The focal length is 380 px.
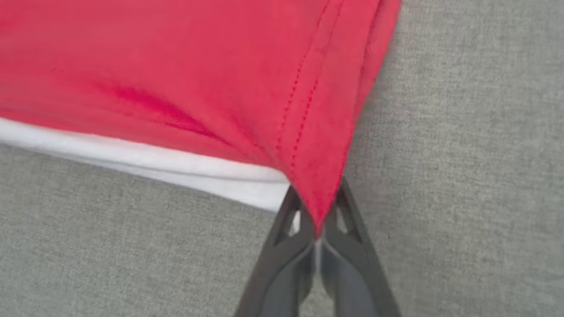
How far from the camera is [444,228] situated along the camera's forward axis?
0.12 meters

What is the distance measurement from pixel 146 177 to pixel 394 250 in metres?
0.11

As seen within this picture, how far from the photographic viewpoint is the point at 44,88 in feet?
0.62

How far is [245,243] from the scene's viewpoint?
0.481 feet

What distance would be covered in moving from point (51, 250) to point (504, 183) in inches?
7.61

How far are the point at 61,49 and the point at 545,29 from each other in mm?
212

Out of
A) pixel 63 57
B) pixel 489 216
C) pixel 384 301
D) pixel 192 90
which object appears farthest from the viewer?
pixel 63 57

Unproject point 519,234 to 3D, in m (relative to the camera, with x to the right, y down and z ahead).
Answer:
(0.074, 0.024, 0.113)

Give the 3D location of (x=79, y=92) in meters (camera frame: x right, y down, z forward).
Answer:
(-0.092, -0.030, 0.181)

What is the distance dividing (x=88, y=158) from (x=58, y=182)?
3.4cm

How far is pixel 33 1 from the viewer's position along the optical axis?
22.2 centimetres

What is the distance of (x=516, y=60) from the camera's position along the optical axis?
4.94 inches

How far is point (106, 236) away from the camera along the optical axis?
173 millimetres

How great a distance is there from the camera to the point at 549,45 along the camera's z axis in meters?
0.12

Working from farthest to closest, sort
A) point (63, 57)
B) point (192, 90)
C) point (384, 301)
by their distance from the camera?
point (63, 57) > point (192, 90) > point (384, 301)

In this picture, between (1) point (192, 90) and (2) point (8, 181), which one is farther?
(2) point (8, 181)

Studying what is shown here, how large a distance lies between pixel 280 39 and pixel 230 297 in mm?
98

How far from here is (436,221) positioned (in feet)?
0.40

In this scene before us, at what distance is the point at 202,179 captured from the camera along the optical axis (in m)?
0.15

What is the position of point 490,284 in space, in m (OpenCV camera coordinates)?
(0.065, 0.039, 0.114)

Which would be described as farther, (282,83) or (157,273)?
(157,273)

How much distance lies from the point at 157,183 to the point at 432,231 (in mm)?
111

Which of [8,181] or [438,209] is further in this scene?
[8,181]
